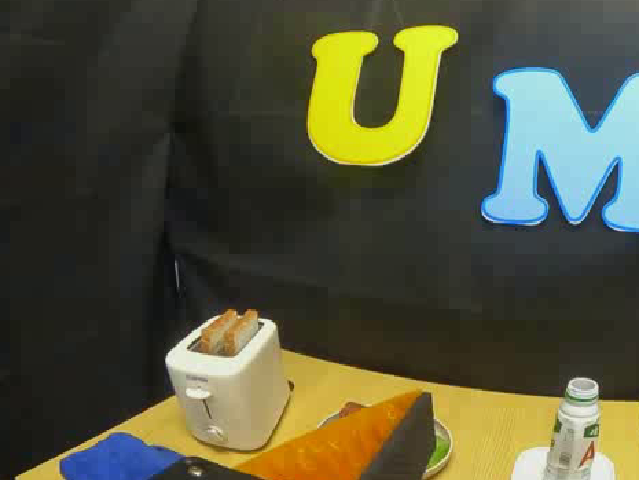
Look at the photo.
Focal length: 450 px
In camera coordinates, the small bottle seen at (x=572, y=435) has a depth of 41.0 centimetres.
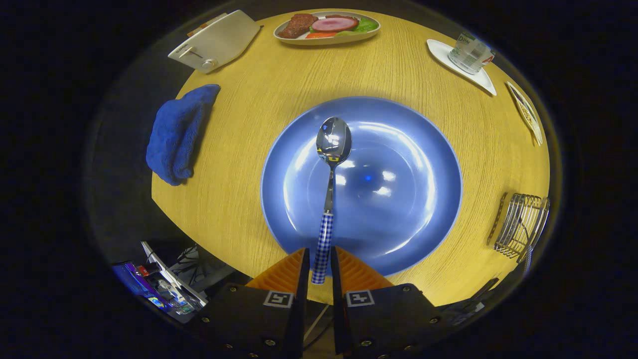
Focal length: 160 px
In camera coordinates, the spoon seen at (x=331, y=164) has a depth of 16.5 centimetres.
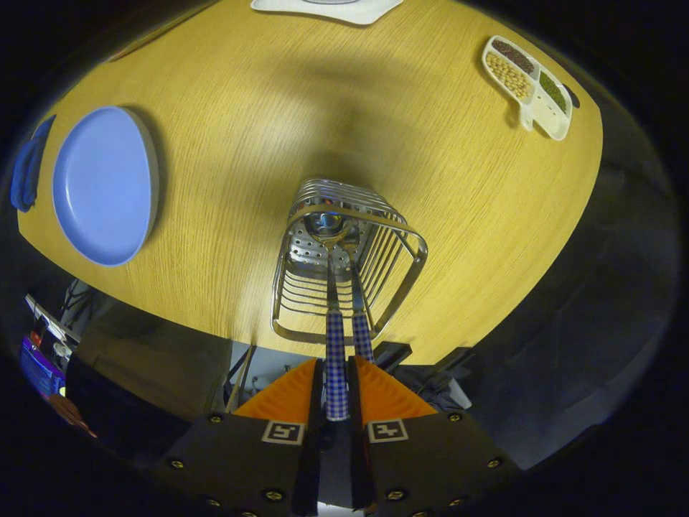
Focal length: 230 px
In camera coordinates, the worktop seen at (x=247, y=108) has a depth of 14.2 centimetres.
